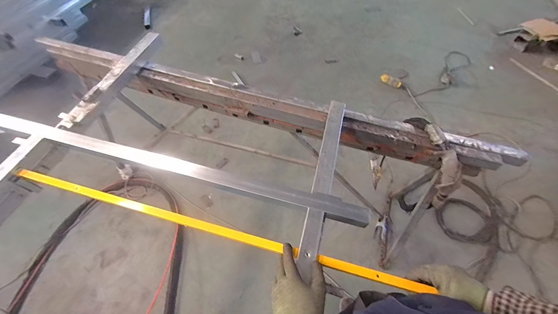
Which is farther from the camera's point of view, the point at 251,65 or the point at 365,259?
the point at 251,65

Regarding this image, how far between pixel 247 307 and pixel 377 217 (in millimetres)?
843

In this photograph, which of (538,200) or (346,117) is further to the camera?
(538,200)

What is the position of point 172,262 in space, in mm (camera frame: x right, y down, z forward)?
(-586, 580, 1305)

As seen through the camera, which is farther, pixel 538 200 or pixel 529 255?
pixel 538 200

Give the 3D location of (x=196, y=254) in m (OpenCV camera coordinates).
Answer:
(-0.458, 0.542, 1.322)

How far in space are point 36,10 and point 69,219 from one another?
1686mm

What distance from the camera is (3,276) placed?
1.257 meters

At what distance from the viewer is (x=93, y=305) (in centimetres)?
120.0

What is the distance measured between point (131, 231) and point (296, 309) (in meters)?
1.302

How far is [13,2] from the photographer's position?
172.3 cm

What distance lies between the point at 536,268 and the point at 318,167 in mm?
1511

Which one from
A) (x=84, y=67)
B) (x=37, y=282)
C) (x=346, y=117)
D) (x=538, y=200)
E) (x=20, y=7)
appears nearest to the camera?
(x=346, y=117)

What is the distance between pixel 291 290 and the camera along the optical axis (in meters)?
0.455

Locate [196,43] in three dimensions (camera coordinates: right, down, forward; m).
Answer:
(-0.850, -1.177, 2.453)

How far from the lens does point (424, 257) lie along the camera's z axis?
1.270m

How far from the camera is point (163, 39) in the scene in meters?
2.333

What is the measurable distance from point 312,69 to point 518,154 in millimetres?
1716

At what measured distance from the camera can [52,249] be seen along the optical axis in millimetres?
1325

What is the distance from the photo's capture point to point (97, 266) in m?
1.283

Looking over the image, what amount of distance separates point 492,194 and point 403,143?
124.5cm

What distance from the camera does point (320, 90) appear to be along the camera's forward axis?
2246 mm

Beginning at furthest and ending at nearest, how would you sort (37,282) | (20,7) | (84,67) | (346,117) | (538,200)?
1. (20,7)
2. (538,200)
3. (37,282)
4. (84,67)
5. (346,117)
